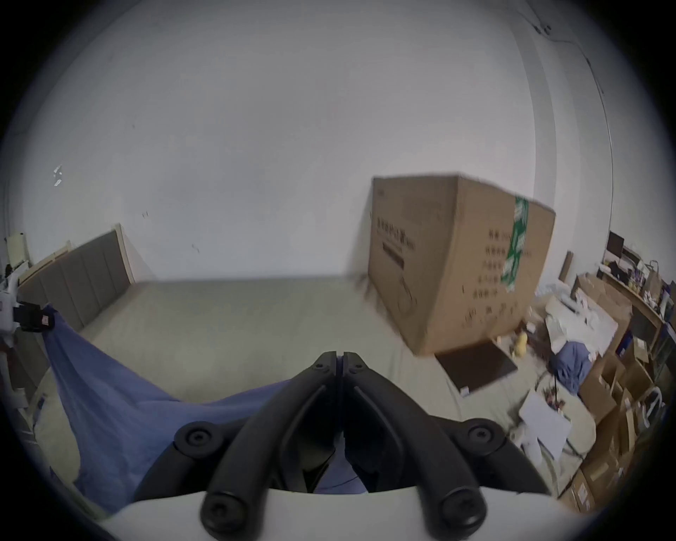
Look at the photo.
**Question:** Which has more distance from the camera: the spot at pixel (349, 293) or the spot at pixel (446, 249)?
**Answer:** spot at pixel (349, 293)

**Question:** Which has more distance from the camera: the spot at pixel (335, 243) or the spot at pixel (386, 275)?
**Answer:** spot at pixel (335, 243)

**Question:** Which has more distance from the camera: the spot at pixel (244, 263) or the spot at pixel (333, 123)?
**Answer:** spot at pixel (244, 263)

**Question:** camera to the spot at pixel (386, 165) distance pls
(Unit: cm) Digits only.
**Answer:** 88.1

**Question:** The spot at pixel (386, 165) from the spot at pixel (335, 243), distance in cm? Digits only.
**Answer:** 47.4

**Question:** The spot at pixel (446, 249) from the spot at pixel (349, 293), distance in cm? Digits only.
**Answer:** 53.3

